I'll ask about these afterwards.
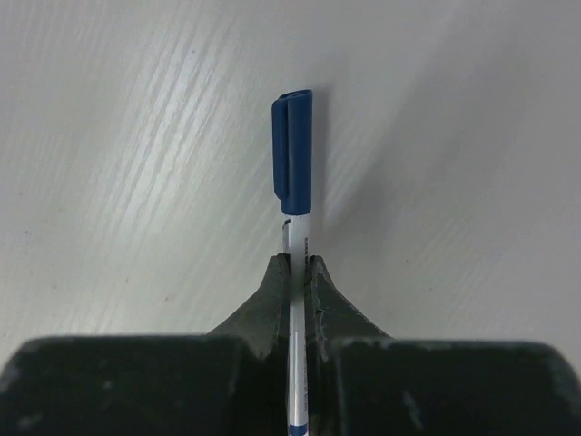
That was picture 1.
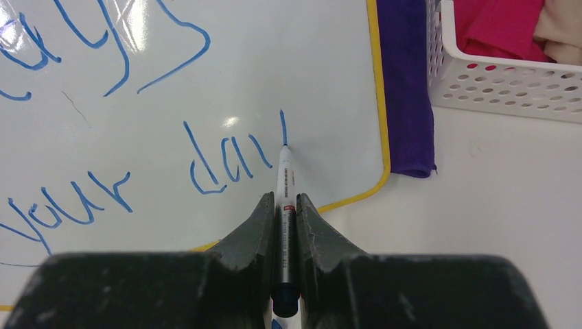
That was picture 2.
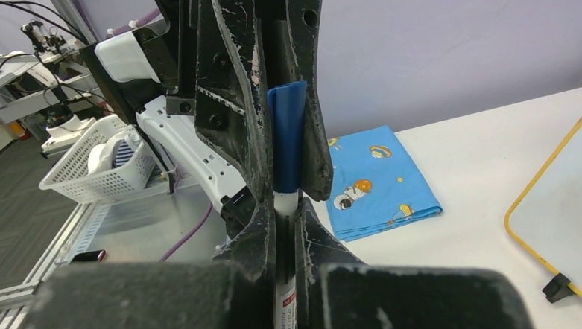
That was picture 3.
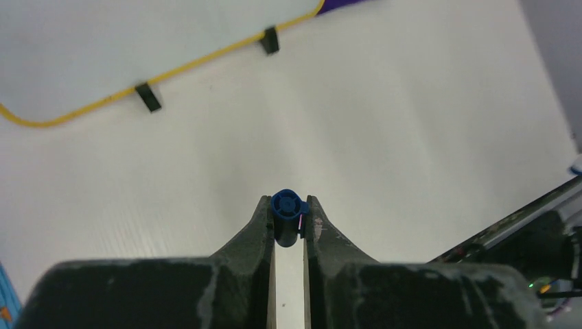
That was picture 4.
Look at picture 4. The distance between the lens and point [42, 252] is 10.6 inches.
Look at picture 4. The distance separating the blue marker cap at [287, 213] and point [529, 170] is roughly 22.1 inches.
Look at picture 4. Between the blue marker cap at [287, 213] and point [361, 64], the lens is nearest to the blue marker cap at [287, 213].
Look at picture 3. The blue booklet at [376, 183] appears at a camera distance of 24.2 inches.
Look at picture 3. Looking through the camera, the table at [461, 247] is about 18.7 inches away.
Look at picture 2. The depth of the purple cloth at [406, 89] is 12.2 inches.
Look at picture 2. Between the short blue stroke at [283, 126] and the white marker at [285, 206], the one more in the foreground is the white marker.
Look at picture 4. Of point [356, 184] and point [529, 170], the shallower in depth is point [356, 184].
